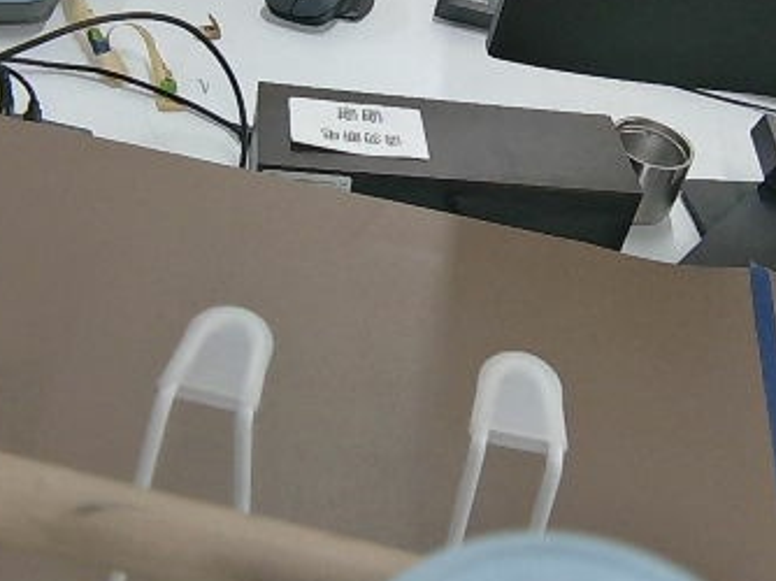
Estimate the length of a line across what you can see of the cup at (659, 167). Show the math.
Real size ≈ 6.5 cm
Opposite edges: (650, 120), (668, 214)
Size in the image = sqrt((668 - 650)^2 + (214 - 120)^2) = 96 px
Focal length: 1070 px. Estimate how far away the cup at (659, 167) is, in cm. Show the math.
Depth = focal length * real size / size in the image = 1070 * 6.5 / 96 = 72.4 cm
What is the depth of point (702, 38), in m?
0.590
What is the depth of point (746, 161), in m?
0.800
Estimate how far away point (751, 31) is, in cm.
59.0
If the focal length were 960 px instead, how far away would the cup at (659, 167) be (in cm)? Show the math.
Depth = focal length * real size / size in the image = 960 * 6.5 / 96 = 65.0 cm
